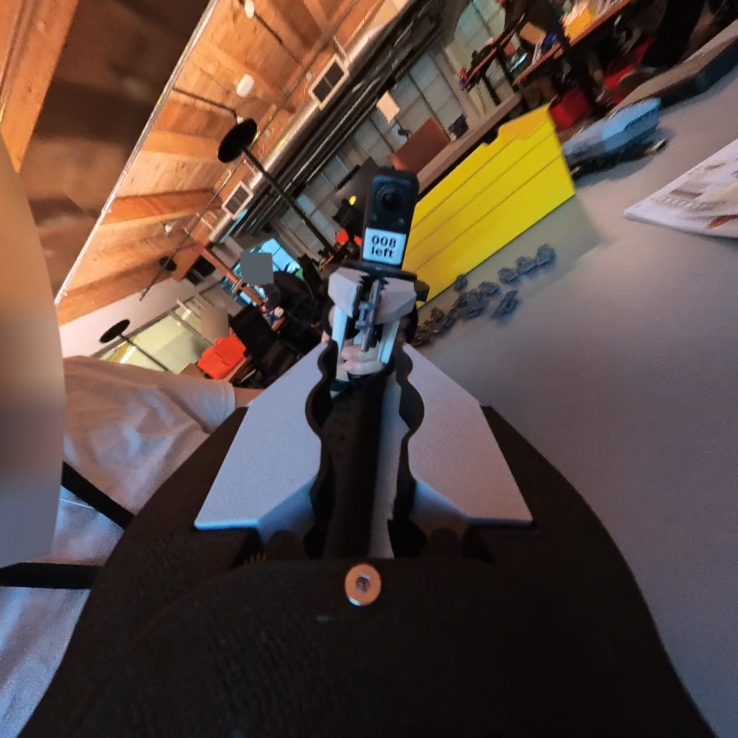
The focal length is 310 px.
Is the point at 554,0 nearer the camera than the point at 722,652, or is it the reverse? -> the point at 722,652
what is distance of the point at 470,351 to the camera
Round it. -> 30 centimetres
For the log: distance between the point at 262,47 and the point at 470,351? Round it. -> 631 centimetres
